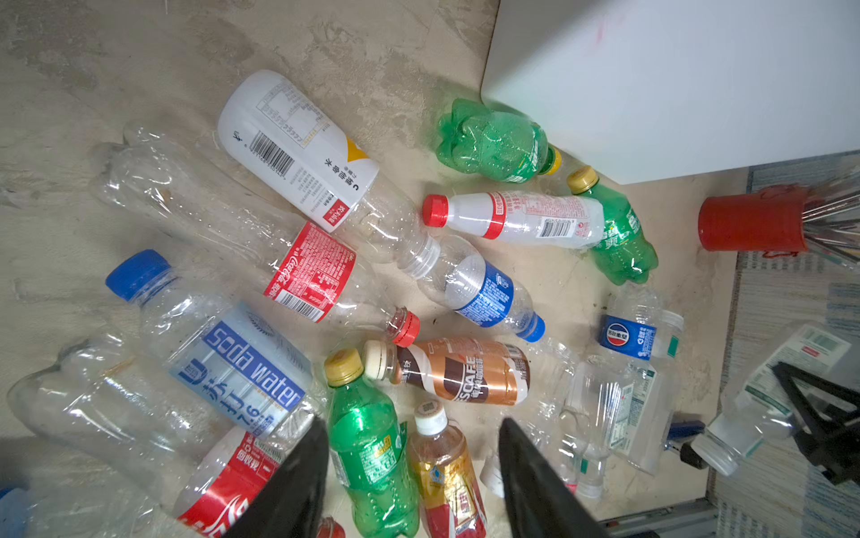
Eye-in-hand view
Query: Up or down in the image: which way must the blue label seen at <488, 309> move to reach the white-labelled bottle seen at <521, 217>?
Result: Up
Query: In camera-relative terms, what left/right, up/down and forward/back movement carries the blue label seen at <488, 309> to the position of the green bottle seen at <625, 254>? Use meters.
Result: 0.188 m to the right, then 0.049 m up, then 0.083 m forward
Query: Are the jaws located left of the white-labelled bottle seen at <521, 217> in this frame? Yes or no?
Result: Yes
